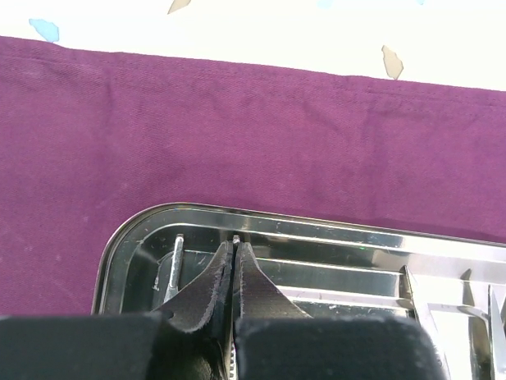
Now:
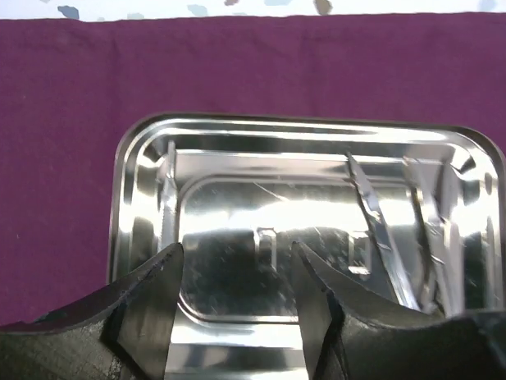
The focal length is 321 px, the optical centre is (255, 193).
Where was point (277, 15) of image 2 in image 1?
[336, 72]
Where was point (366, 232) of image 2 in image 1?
hidden
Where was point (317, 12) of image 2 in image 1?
[387, 73]
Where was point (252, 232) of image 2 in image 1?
hidden
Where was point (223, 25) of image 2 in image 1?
[263, 78]
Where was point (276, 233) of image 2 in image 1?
hidden
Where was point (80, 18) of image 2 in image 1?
[61, 42]
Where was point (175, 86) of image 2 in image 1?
[190, 158]
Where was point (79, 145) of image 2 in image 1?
[46, 230]
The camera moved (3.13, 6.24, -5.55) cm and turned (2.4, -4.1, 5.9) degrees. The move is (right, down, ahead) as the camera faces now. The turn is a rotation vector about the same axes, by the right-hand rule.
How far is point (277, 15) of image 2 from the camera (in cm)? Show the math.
Match in image 1: (336, 72)
Lens distortion: small
Corrected for the turn = (336, 72) rotated by (-2.4, 4.1, -5.9) degrees = (347, 76)
Disparity in x = 347 - 277 = 70 px
Pixels from centre = 347 - 255 = 92 px
Depth = (focal length * move right - pixels from centre * move ahead) / disparity = (321 * 3.13 - 92 * (-5.55)) / 70 = (1004.73 - (-510.6)) / 70 = 1515.33 / 70 = 21.6 cm
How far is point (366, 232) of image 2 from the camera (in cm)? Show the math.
Match in image 1: hidden, so can't triangulate
Estimated depth ≈ 20.2 cm
